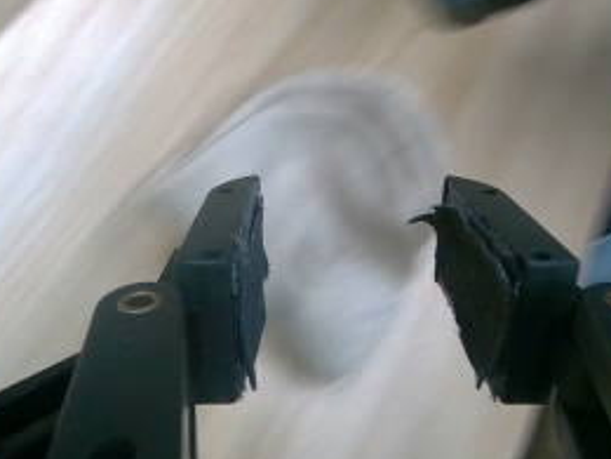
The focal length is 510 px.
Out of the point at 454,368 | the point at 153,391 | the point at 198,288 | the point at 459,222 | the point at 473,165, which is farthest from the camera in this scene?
the point at 473,165

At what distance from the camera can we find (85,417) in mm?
55

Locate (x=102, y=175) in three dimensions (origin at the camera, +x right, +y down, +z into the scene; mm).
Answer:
(-67, -18, 169)

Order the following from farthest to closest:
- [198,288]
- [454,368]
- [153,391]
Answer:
[454,368], [198,288], [153,391]

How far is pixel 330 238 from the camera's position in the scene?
0.617 feet

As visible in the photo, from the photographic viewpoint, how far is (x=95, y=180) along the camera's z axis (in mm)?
168

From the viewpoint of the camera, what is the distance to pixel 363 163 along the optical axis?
0.652 ft

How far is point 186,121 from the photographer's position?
0.598 ft

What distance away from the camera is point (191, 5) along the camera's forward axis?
193 millimetres

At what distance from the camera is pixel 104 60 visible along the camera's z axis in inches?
7.02

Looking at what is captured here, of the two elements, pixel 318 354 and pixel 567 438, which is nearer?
pixel 567 438

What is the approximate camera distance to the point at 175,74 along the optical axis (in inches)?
7.28

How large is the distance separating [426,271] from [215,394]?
130 millimetres

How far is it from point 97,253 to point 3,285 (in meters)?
0.028

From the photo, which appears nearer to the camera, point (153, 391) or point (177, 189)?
point (153, 391)

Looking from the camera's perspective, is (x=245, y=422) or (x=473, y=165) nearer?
(x=245, y=422)

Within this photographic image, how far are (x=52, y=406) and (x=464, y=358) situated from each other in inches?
6.16

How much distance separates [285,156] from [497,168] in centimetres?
9.4

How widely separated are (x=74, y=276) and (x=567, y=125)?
0.219 meters

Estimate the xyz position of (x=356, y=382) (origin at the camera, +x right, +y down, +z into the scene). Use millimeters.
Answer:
(18, 53, 178)

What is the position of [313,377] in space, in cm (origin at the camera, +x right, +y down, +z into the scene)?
(0.3, 5.1, 17.5)

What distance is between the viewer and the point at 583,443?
0.228 ft

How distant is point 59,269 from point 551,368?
5.50 inches
